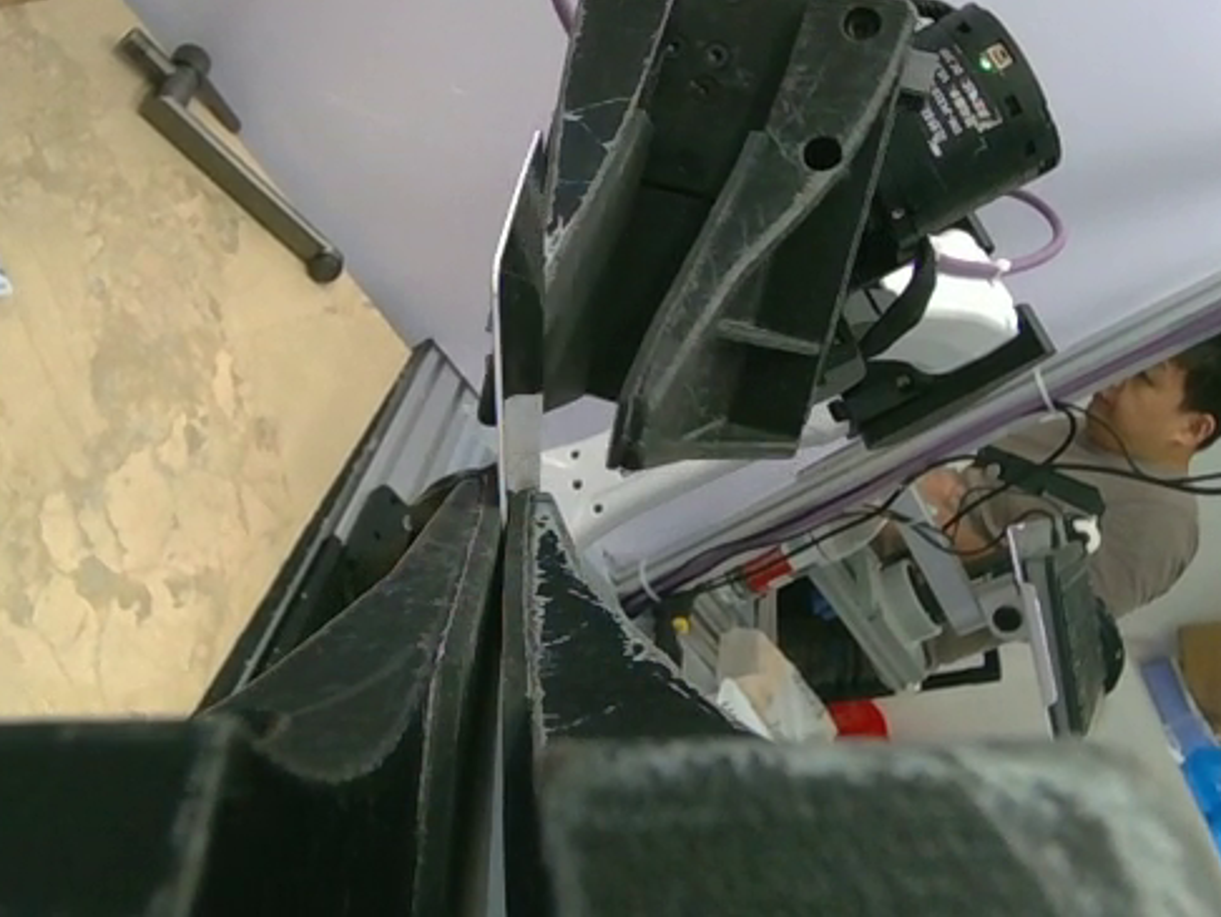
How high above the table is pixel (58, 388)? 0 mm
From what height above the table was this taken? 466 mm
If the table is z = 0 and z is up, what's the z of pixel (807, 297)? 424 mm
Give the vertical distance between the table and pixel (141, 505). 0 mm
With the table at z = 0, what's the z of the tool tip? 393 mm
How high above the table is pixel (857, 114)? 452 mm
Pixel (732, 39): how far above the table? 437 mm
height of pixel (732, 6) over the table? 441 mm
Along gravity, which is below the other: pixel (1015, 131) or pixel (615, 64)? pixel (615, 64)
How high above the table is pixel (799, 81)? 446 mm
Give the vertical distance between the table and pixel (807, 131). 443 mm
